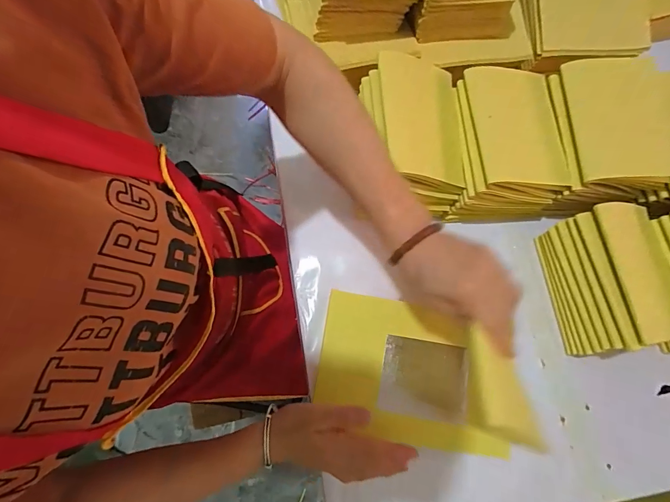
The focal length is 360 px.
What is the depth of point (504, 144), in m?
0.425
